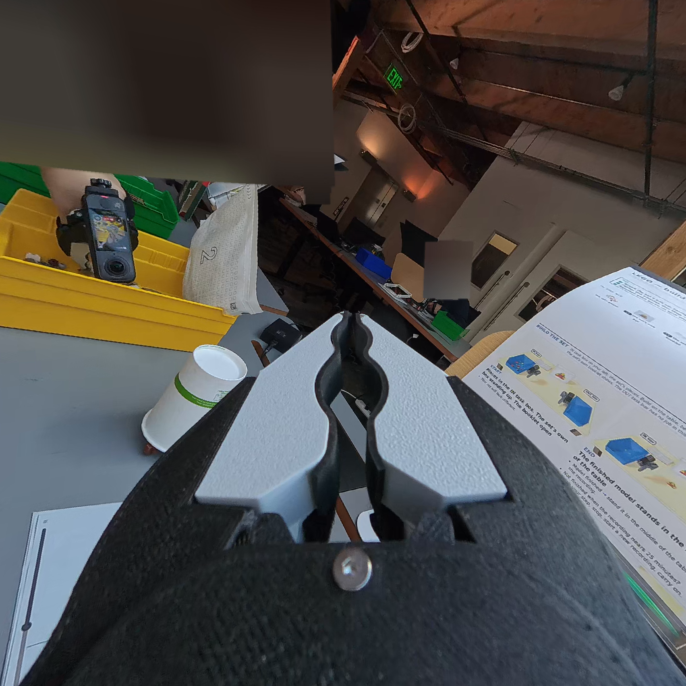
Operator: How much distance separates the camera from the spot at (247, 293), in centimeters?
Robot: about 51.8 cm
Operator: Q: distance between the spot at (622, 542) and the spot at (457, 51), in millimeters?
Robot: about 5776 mm
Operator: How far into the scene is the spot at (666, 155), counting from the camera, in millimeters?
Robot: about 3083 mm
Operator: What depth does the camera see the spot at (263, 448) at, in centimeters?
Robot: about 7.5 cm
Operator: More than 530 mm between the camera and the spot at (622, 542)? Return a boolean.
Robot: false
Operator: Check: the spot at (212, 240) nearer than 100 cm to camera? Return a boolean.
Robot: true
